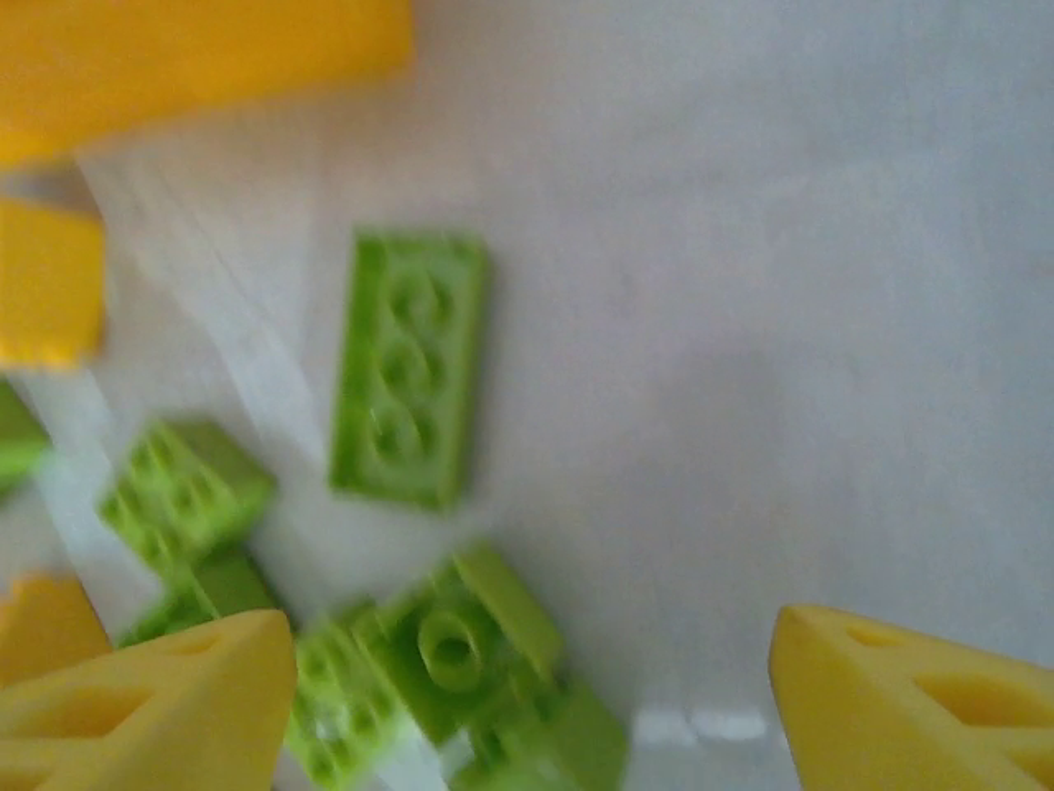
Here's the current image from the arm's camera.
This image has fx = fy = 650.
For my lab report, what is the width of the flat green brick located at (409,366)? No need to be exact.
32 millimetres.
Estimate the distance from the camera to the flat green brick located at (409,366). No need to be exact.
152 millimetres.
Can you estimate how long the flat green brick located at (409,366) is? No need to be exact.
63 millimetres.
